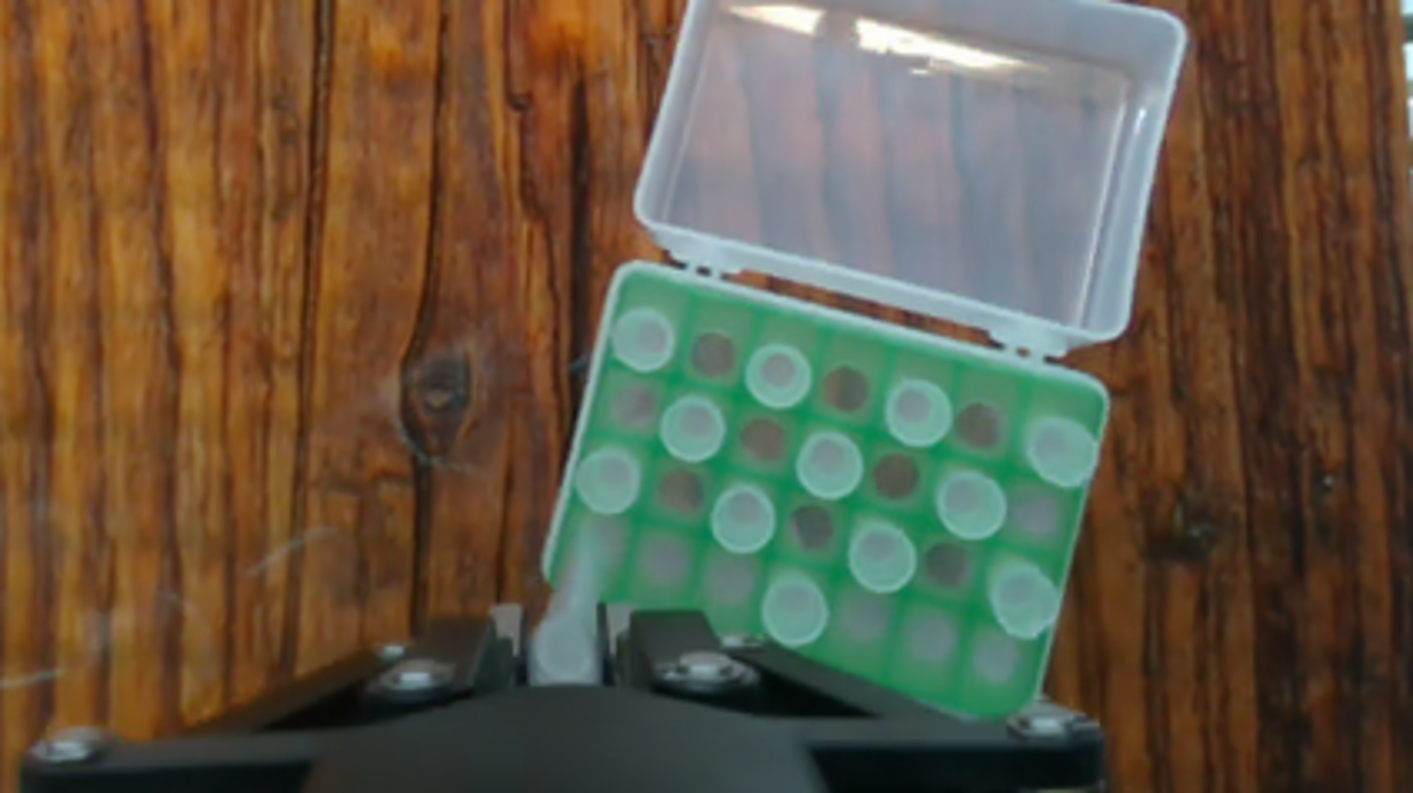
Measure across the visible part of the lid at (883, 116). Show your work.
True size: about 15.1 cm
Edges: (676, 64), (1151, 184)
Apparent size = sqrt((1151 - 676)^2 + (184 - 64)^2) = 490 px
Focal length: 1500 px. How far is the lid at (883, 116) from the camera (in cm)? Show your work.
Depth = focal length * true size / apparent size = 1500 * 15.1 / 490 = 46.2 cm
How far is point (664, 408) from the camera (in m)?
0.37
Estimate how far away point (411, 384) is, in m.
0.52
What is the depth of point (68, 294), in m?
0.54
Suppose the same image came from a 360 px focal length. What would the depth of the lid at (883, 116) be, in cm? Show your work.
Depth = focal length * true size / apparent size = 360 * 15.1 / 490 = 11.1 cm
